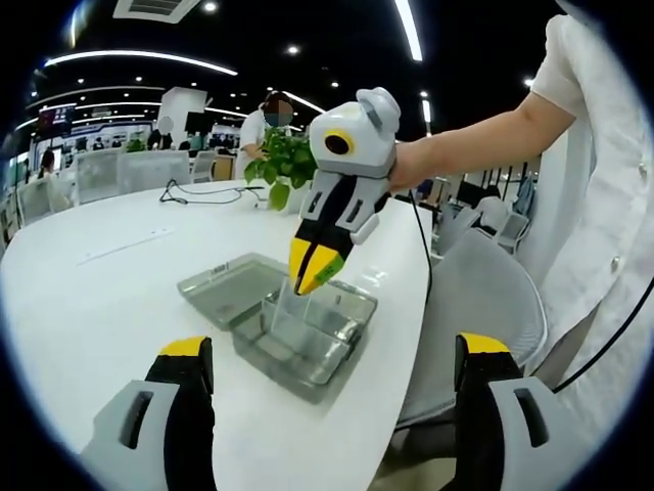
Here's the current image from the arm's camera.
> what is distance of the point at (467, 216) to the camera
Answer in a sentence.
The point at (467, 216) appears at a camera distance of 146.5 cm.
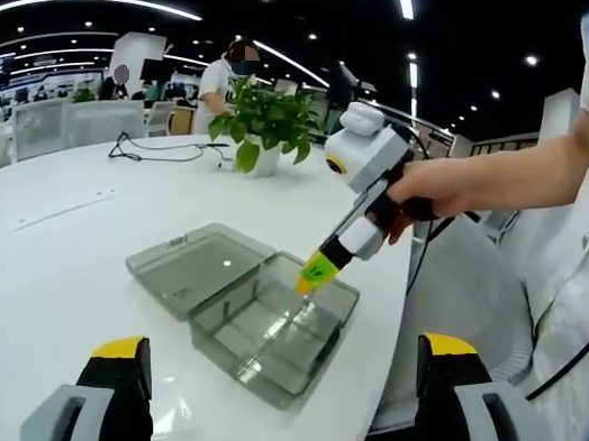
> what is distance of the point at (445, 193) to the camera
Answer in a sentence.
The point at (445, 193) appears at a camera distance of 19.4 cm.
